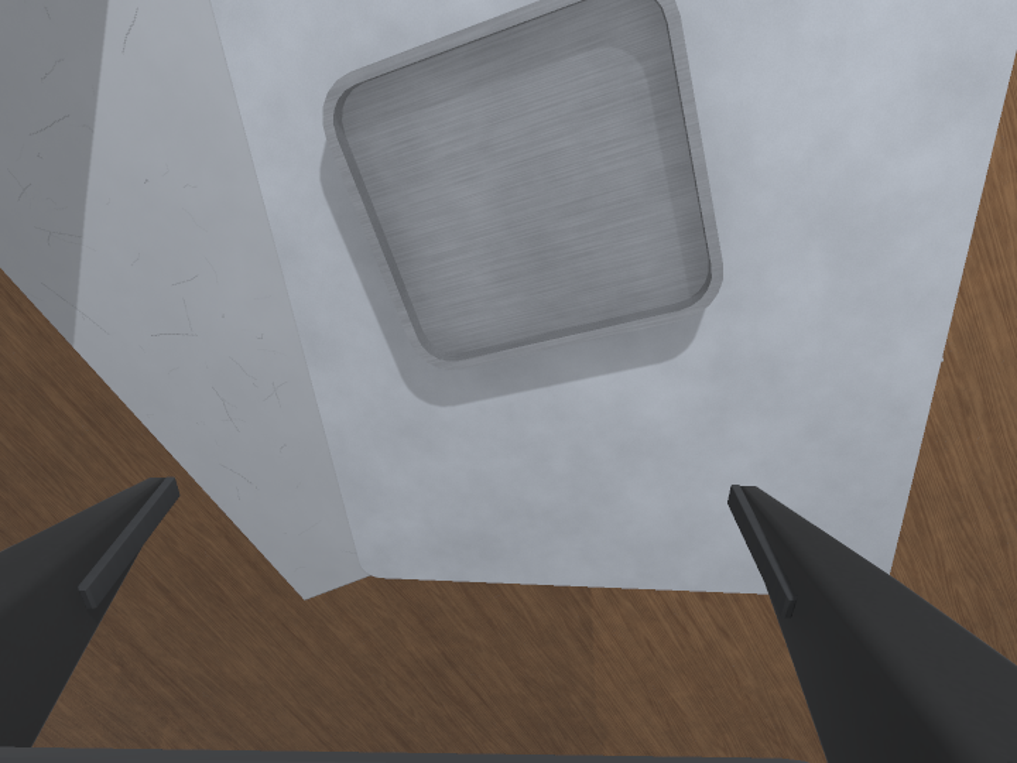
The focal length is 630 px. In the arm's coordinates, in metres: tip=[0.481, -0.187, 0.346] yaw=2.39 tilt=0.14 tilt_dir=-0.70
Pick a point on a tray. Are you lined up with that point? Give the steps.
Tray: at (533, 180)
Going straight down, the gripper lands at: (563, 187)
Error right in the picture ~ -0.018 m
Error up in the picture ~ 0.004 m
Picture right, in the arm's axes = (cos(yaw), sin(yaw)) = (cos(2.39), sin(2.39)) = (-0.731, 0.683)
Picture up, in the arm's axes = (-sin(yaw), cos(yaw)) = (-0.683, -0.731)
Move = error right * picture right + error up * picture up = -0.018 * (-0.731, 0.683) + 0.004 * (-0.683, -0.731) = (0.010, -0.015) m
Target = tip + move = (0.481, -0.187) + (0.010, -0.015) = (0.491, -0.202) m
Length of the move = sqrt(0.010**2 + (-0.015)**2) = 0.018 m
Lined up (within 0.02 m)? 0.018 < 0.02, so yes
